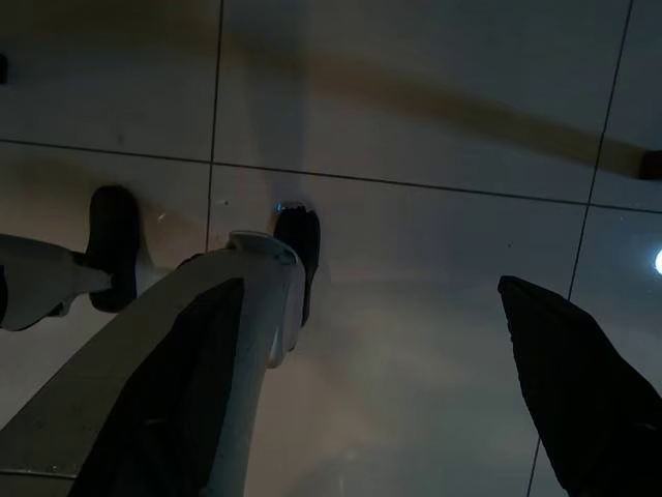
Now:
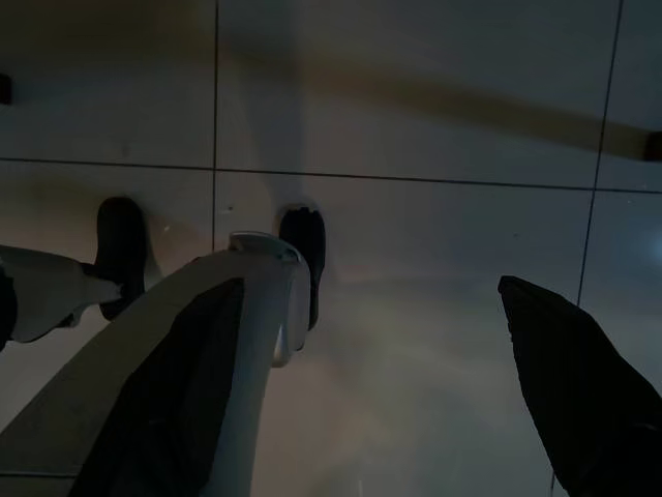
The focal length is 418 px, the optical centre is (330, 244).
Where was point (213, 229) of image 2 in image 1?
[208, 223]
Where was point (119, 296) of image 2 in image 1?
[109, 286]
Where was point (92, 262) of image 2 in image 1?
[83, 251]
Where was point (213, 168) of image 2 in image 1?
[210, 161]
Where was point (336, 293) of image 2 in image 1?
[328, 293]
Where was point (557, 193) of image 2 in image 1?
[552, 205]
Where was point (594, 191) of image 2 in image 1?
[588, 206]
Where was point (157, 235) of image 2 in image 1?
[151, 226]
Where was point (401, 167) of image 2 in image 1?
[400, 171]
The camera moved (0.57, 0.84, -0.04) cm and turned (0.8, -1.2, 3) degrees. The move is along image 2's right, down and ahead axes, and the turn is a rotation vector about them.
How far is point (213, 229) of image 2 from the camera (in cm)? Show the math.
In image 1: (208, 223)
Lens distortion: small
With the camera's turn undone = (208, 223) rotated by (-0.8, 1.2, -3) degrees = (217, 235)
Parallax in y = 235 − 229 = 6 px, too small to triangulate
Depth by eye ≈ 60.9 cm
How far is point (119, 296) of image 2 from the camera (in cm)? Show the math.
In image 1: (109, 286)
Lens distortion: small
With the camera's turn undone = (109, 286) rotated by (-0.8, 1.2, -3) degrees = (122, 303)
Parallax in y = 303 − 296 = 7 px, too small to triangulate
Depth by eye ≈ 58.6 cm
